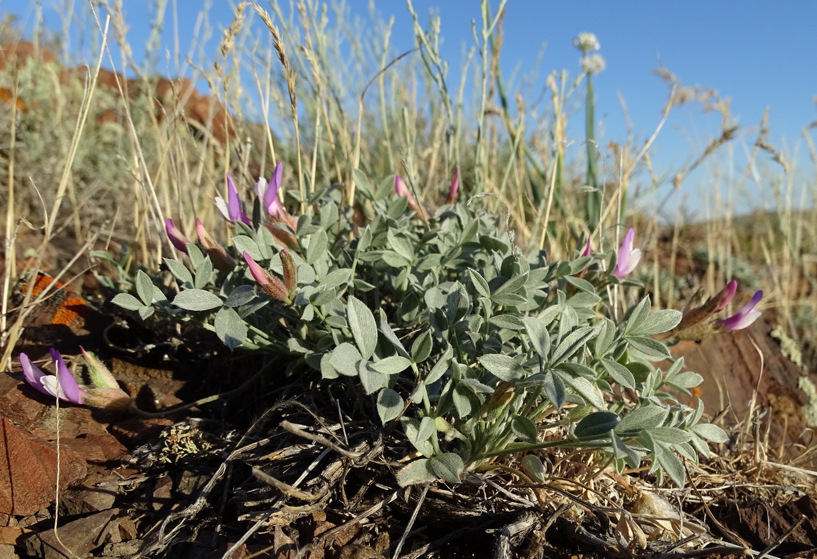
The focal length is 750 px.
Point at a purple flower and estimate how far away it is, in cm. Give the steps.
Location: (53, 381)
Opposite edges: (20, 360), (84, 398)
Span in the image = sqrt((84 - 20)^2 + (398 - 360)^2) = 74 px
Physical span ≈ 2.0 cm
Depth = focal length * physical span / span in the image = 750 * 2.0 / 74 = 20.3 cm
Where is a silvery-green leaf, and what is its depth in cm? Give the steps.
Location: (362, 326)
Opposite edges: (353, 295), (370, 356)
Span in the image = sqrt((370 - 353)^2 + (356 - 295)^2) = 63 px
Physical span ≈ 1.4 cm
Depth = focal length * physical span / span in the image = 750 * 1.4 / 63 = 16.7 cm
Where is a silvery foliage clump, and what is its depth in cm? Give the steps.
Location: (453, 335)
Opposite edges: (139, 274), (723, 433)
Span in the image = sqrt((723 - 139)^2 + (433 - 274)^2) = 605 px
Physical span ≈ 15.3 cm
Depth = focal length * physical span / span in the image = 750 * 15.3 / 605 = 19.0 cm
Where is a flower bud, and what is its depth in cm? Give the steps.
Location: (214, 249)
Opposite edges: (196, 220), (230, 270)
Span in the image = sqrt((230 - 196)^2 + (270 - 220)^2) = 60 px
Physical span ≈ 1.7 cm
Depth = focal length * physical span / span in the image = 750 * 1.7 / 60 = 21.2 cm
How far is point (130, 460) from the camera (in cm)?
19.9
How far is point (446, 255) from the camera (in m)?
0.22
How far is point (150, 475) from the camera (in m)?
0.20
